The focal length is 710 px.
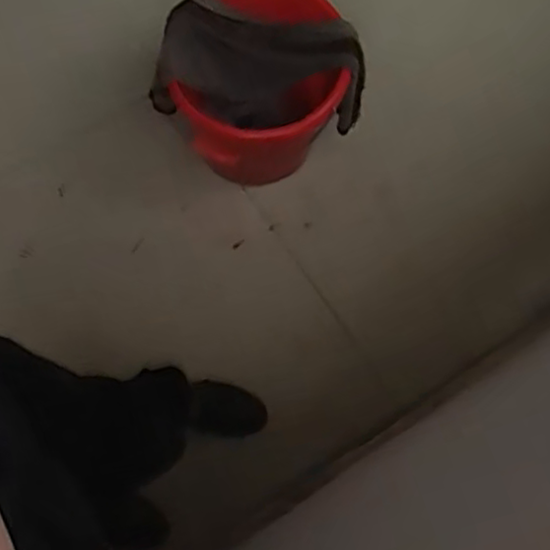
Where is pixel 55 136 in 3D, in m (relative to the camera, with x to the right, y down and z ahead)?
(-0.401, -0.253, 1.283)

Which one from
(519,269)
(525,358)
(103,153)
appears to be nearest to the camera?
(525,358)

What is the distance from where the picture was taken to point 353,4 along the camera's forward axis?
165.4 centimetres

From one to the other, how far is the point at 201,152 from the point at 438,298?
592 millimetres

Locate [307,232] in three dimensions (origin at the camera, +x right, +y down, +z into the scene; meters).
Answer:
(0.062, -0.084, 1.401)

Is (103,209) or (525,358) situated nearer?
(525,358)

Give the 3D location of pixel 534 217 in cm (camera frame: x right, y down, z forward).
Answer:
(54.5, -12.1, 152.3)

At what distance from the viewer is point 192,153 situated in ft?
4.05

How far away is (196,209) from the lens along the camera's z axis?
131.1cm

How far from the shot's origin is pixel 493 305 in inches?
58.44

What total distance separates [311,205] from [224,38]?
396mm

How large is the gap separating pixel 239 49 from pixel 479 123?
729 mm

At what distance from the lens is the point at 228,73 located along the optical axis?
3.800 ft

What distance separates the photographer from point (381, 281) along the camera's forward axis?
145.8cm

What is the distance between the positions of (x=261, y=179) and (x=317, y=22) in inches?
12.06

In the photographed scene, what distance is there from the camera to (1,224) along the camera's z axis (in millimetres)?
1337

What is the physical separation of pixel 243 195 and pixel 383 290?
0.36m

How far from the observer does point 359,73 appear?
3.885ft

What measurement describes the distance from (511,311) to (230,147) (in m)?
0.69

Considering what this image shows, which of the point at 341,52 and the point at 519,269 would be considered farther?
the point at 519,269

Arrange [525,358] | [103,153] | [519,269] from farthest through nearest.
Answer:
[519,269], [103,153], [525,358]

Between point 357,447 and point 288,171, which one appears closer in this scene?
point 357,447

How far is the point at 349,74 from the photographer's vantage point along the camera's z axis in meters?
1.18
